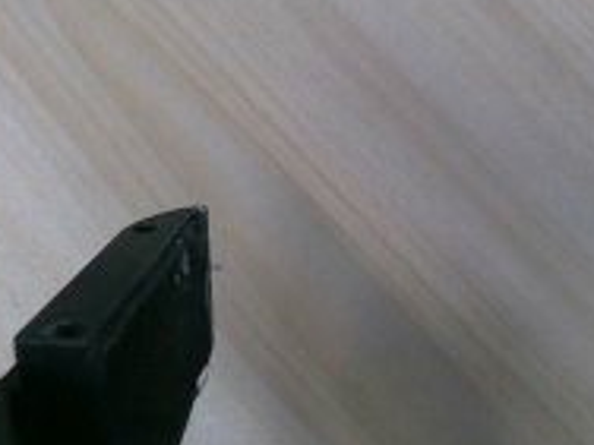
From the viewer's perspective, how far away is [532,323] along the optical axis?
0.134m

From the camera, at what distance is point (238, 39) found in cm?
14.4

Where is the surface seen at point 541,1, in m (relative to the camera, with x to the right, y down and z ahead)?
(0.052, -0.047, 0.140)

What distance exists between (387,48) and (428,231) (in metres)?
0.039

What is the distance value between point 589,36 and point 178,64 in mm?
87

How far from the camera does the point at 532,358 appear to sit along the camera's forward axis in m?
0.134

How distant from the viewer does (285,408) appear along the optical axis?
13.7 cm

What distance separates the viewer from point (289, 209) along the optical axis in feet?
0.460

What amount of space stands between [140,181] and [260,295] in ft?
0.110

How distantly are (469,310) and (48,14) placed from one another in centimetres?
10.6

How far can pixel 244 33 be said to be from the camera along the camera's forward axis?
14.4 cm

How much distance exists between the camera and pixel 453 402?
0.134 meters

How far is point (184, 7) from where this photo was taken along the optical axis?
146mm

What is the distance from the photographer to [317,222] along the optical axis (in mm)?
139

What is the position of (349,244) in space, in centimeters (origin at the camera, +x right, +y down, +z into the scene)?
(1.1, 0.4, 13.8)

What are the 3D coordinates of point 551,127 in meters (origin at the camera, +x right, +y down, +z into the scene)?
(0.053, -0.020, 0.137)

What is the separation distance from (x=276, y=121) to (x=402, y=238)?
0.116ft

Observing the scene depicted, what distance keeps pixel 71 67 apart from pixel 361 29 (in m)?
0.061
